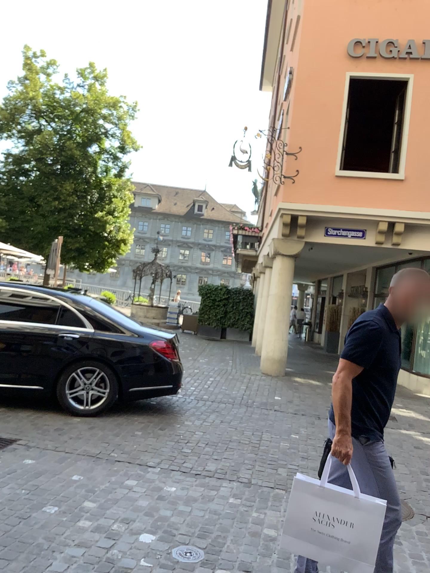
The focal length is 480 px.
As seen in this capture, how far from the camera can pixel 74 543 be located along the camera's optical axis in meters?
2.79

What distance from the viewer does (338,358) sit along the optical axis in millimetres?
2350

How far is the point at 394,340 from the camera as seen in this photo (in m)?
2.46

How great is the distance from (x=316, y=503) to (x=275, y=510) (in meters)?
1.52

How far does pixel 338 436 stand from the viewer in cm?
228

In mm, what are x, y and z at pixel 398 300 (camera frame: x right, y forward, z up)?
(909, 2391, -75)

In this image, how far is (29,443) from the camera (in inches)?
179

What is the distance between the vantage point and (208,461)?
14.9 feet

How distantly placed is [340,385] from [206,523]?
1607mm

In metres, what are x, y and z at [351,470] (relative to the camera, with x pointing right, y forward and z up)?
(0.65, 2.30, -0.89)

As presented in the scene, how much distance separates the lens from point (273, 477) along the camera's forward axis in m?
4.25

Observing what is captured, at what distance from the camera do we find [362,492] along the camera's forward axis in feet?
7.51

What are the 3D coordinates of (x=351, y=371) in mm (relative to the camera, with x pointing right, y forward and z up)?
(670, 2375, -429)

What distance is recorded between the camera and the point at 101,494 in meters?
3.54
